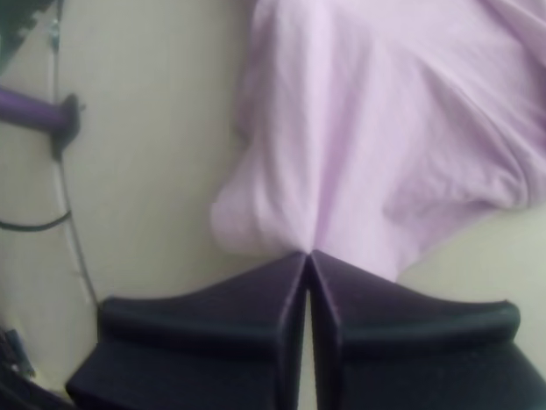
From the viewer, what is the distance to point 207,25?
0.634 ft

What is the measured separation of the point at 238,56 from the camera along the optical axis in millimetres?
184

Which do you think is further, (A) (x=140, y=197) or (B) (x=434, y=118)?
(A) (x=140, y=197)

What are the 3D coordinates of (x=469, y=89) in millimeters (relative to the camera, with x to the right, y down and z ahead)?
(110, -64, 134)

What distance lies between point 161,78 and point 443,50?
19.6 cm

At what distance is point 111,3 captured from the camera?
232mm

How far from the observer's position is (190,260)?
19.2cm

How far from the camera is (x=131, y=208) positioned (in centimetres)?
20.8

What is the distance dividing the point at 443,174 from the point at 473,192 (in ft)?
0.069

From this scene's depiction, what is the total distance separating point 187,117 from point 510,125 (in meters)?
0.206

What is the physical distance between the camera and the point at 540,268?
12.7 centimetres

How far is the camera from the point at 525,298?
5.12 inches

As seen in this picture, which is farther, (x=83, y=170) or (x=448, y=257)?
(x=83, y=170)

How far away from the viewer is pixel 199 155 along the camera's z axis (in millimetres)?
191

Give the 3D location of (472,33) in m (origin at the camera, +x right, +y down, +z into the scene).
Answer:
(0.122, -0.106, 0.134)

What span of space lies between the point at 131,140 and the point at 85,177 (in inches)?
2.50

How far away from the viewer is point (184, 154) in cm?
19.4

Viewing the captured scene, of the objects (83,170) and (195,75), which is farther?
(83,170)

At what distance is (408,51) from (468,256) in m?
0.124

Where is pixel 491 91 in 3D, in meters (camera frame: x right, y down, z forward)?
(0.127, -0.065, 0.133)
